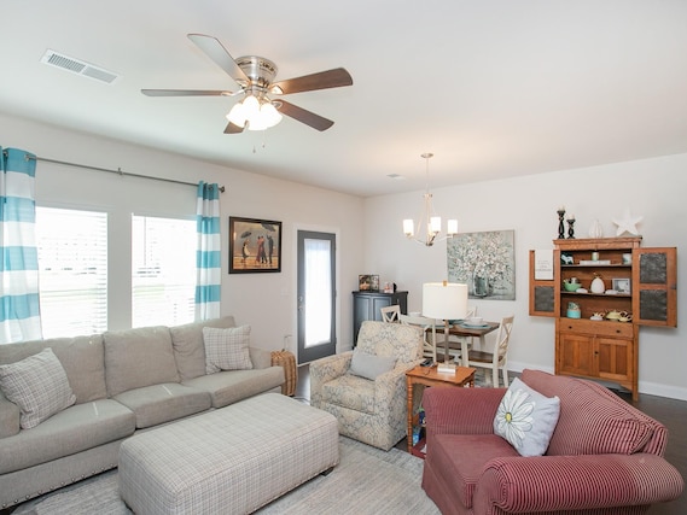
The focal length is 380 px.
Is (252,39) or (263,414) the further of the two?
(263,414)

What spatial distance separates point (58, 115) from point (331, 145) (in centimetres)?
227

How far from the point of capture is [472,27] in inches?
74.7

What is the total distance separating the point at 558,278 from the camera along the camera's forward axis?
15.0 ft

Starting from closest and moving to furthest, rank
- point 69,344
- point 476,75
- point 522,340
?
1. point 476,75
2. point 69,344
3. point 522,340

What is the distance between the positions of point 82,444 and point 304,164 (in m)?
3.32

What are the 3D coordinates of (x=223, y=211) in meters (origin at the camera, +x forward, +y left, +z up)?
(4.57, 1.44, 0.55)

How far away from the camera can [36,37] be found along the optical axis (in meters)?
1.96

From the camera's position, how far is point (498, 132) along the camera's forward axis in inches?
134

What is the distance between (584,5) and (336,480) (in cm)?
303

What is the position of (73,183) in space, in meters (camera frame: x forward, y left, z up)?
(3.37, 2.42, 0.66)

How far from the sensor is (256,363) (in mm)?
3849

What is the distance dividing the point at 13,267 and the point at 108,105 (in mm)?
1472

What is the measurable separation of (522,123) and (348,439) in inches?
119

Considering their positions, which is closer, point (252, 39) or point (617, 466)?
point (617, 466)

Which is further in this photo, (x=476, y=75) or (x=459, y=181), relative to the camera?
(x=459, y=181)

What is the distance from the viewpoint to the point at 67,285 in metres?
3.35

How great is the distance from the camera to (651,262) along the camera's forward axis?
13.3 feet

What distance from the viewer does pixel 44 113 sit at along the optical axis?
297 centimetres

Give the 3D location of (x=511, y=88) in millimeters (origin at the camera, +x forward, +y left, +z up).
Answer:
(2566, -1119, 1128)

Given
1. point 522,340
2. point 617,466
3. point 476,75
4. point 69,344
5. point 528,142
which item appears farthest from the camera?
point 522,340

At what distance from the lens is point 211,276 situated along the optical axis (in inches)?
168

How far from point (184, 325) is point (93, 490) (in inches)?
62.3
